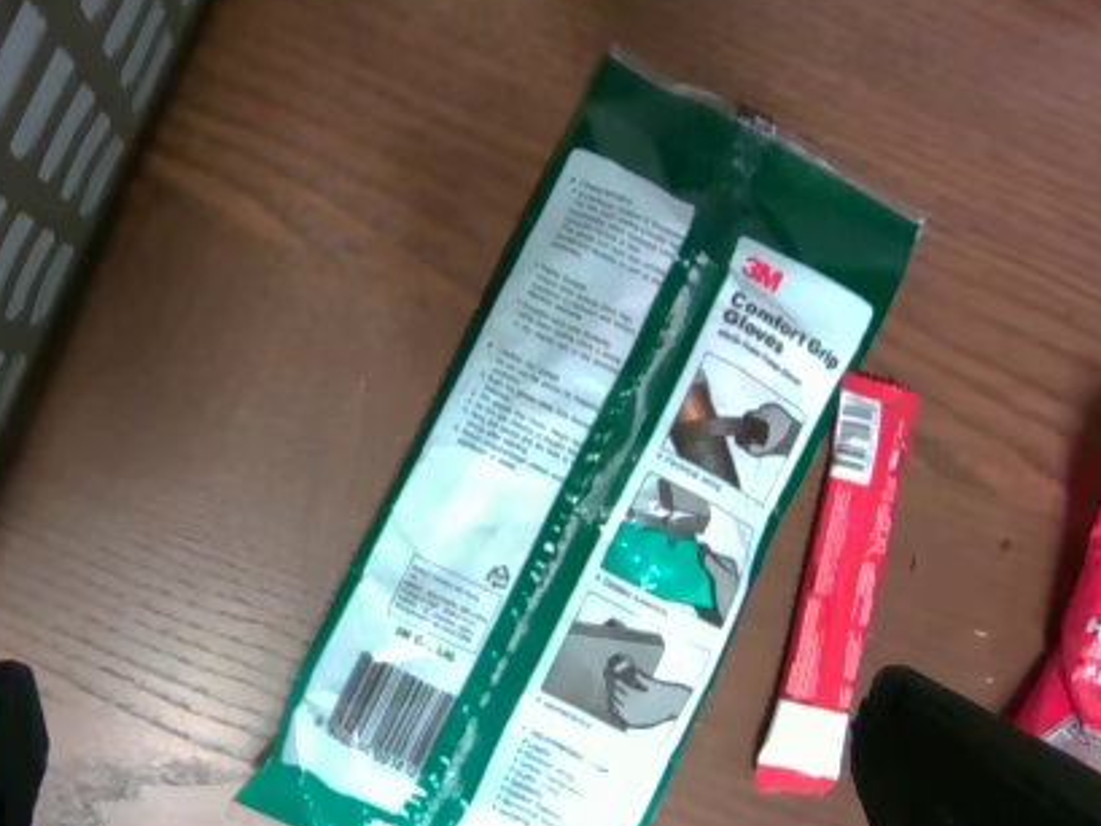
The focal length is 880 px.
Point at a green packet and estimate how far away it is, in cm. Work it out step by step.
Position in the image: (504, 676)
Edge pixels: (426, 425), (751, 583)
Apparent size = sqrt((751 - 426)^2 + (583 - 425)^2) = 361 px
True size: about 13.0 cm
Distance from the camera = focal length * true size / apparent size = 880 * 13.0 / 361 = 31.7 cm
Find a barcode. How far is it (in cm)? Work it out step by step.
Position in the image: (391, 711)
Edge pixels: (343, 694), (434, 736)
Apparent size = sqrt((434 - 343)^2 + (736 - 694)^2) = 100 px
True size: about 3.4 cm
Distance from the camera = focal length * true size / apparent size = 880 * 3.4 / 100 = 29.9 cm
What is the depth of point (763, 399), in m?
0.316
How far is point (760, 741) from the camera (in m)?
0.324
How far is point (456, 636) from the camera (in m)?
0.305
